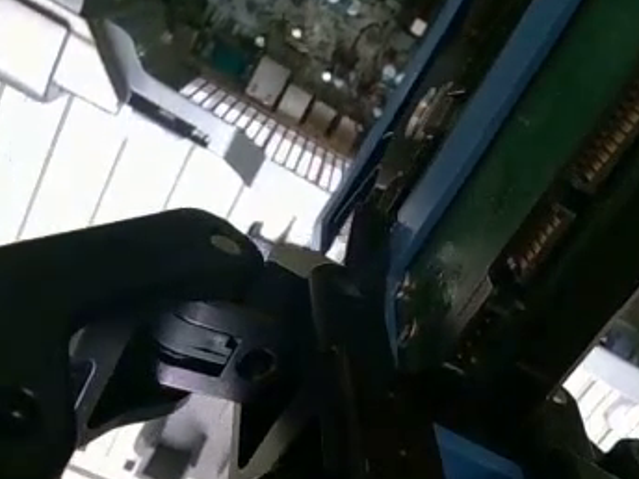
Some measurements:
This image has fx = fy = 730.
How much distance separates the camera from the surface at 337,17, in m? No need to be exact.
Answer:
Its depth is about 0.44 metres.
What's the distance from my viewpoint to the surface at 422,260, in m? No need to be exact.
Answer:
Its depth is about 0.12 metres.
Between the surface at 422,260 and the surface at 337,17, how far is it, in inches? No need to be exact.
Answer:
Around 14 inches, point to point.
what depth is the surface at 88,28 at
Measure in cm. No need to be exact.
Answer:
31 centimetres, roughly.
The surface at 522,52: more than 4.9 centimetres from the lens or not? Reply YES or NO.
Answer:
YES.
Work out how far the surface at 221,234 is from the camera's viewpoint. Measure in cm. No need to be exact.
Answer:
Roughly 11 centimetres from the viewpoint.
